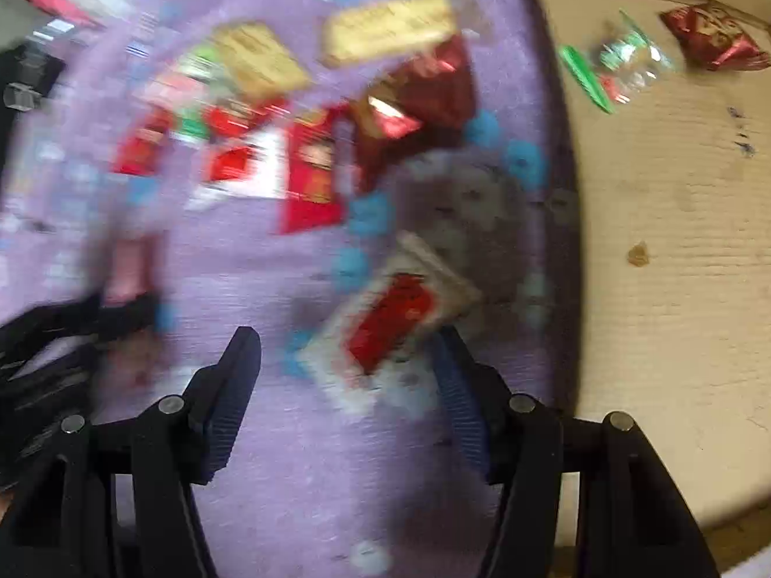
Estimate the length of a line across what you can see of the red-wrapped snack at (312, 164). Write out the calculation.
Physical span ≈ 5.3 cm
Endpoints: (312, 111), (312, 228)
Span in pixels = 228 - 111 = 117 px
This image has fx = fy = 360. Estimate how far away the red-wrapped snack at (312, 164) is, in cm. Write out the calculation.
Depth = focal length * physical span / span in pixels = 360 * 5.3 / 117 = 16.3 cm
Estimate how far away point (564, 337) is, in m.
0.12
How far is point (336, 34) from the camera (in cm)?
17.2
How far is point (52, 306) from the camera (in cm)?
15.5
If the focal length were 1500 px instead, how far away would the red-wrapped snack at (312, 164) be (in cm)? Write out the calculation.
Depth = focal length * physical span / span in pixels = 1500 * 5.3 / 117 = 67.9 cm
